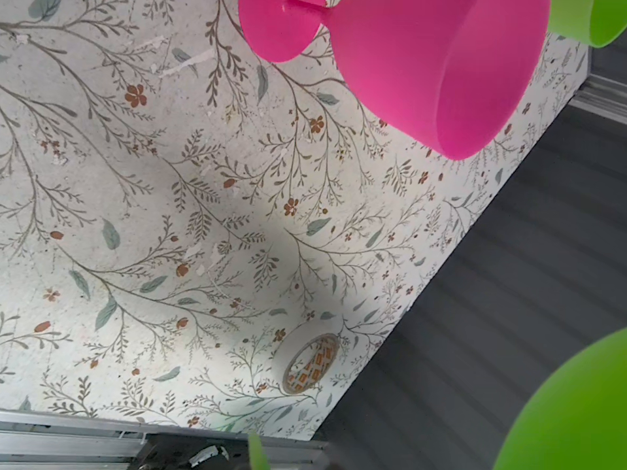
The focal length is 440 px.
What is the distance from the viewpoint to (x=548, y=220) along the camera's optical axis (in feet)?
2.48

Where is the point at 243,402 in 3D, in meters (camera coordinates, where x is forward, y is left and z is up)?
(0.528, 0.086, -0.191)

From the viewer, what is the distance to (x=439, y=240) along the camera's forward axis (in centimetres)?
67.1

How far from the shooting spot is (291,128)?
37.3 cm

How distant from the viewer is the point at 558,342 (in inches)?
26.80

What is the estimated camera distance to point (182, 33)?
275 mm

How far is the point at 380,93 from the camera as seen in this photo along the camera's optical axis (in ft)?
0.73

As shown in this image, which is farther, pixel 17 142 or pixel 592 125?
pixel 592 125

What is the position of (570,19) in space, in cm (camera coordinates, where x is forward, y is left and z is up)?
(26.3, -14.6, 11.5)

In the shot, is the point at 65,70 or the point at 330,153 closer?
the point at 65,70

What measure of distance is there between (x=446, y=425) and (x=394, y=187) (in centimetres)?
39.6

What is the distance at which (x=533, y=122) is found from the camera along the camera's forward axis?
679 mm

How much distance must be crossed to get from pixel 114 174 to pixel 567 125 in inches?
31.06

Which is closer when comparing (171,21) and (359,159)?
(171,21)

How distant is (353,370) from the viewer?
2.274 feet

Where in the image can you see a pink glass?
(442, 51)

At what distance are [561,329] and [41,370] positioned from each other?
0.69 m

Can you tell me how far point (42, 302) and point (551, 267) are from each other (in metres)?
0.71
